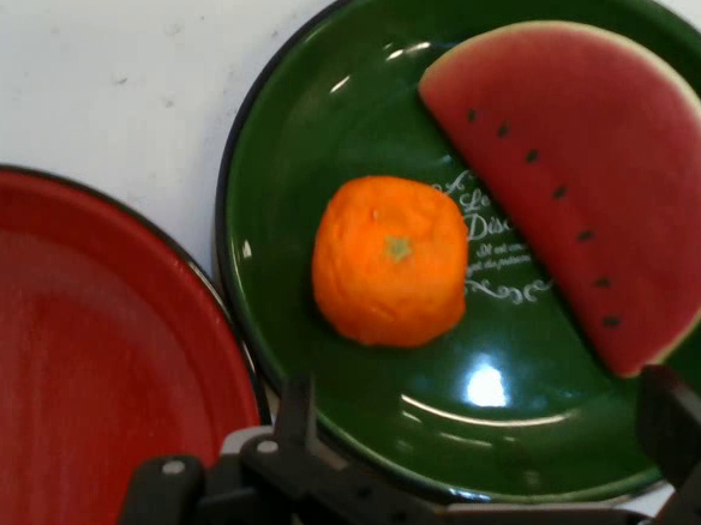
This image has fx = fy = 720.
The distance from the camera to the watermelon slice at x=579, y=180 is 28.6 cm.
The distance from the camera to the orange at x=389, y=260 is 25.6 cm.
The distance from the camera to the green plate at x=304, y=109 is 31.5 cm.
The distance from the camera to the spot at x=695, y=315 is 26.6 cm.
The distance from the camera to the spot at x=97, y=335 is 28.8 cm.
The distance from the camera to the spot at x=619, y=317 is 28.1 cm.
